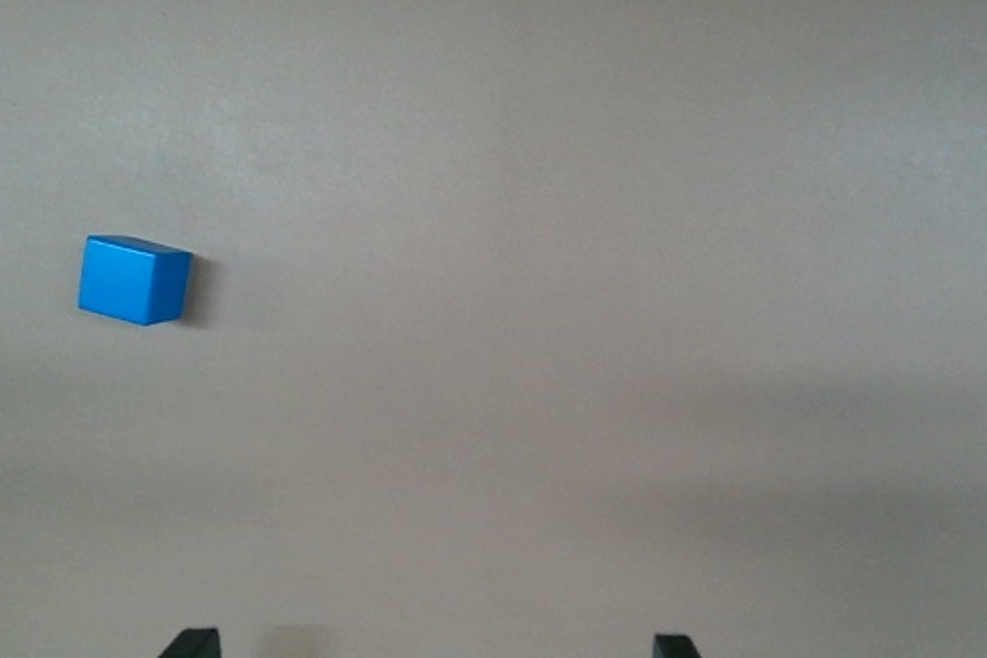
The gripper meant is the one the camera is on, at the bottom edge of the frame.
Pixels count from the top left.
Operator: Estimate the sideways and vertical offset of the blue block at (133, 277) from the gripper's line of sight. Report lengths in meters. Reply in plain English.
Robot: 0.224 m left and 0.092 m up, then it's aligned.
Operator: Guess how far the blue block at (133, 277) is from the lens. Report lengths in meters. Reply in plain English.
Robot: It's roughly 0.483 m from the lens.
